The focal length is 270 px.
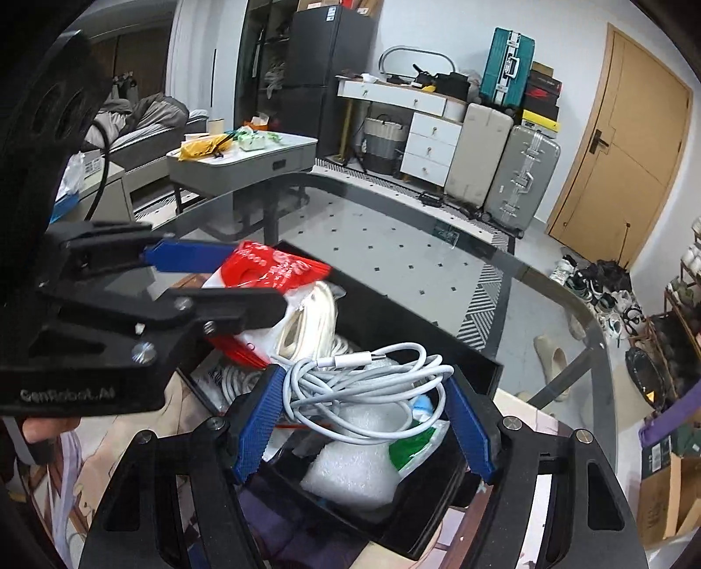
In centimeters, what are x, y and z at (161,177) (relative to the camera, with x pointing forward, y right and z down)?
(124.3, -132.1, -83.0)

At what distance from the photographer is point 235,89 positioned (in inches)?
75.96

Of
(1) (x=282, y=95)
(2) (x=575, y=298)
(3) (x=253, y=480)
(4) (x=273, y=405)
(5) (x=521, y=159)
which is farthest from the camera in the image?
(1) (x=282, y=95)

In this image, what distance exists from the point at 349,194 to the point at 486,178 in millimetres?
1441

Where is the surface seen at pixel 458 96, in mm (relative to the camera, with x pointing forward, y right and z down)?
(1308, 628, -1379)

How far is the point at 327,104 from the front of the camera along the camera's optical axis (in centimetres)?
169.7

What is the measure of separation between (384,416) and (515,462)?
0.224 feet

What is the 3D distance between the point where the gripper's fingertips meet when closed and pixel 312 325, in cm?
4.7

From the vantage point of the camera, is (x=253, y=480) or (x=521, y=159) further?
(x=521, y=159)

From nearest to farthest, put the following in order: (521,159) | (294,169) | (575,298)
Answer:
1. (575,298)
2. (294,169)
3. (521,159)

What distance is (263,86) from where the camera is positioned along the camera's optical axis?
1845 millimetres

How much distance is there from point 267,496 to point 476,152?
1.88 m

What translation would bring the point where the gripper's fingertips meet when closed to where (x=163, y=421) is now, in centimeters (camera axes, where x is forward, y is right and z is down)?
(1.3, -14.8, 5.0)

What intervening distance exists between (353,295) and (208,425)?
12.7 cm

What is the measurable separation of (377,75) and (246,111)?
144.5 cm

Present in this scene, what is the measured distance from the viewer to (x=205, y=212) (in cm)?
37.3

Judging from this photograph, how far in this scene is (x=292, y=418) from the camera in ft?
0.35

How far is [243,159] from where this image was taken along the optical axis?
839mm

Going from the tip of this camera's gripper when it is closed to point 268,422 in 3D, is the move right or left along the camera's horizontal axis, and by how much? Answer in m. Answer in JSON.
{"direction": "left", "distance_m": 0.037}

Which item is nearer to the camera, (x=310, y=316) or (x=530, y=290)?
(x=310, y=316)

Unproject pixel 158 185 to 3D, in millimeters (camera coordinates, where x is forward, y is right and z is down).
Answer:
(1284, -1375, -792)

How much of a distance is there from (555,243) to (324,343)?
2.32 metres

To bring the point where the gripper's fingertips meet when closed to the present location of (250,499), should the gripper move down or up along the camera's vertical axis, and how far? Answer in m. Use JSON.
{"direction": "down", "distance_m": 0.087}

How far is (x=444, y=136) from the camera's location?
148.6 cm

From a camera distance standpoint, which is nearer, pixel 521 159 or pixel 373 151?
pixel 521 159

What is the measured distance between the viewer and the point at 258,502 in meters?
0.12

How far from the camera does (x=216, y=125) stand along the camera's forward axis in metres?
0.91
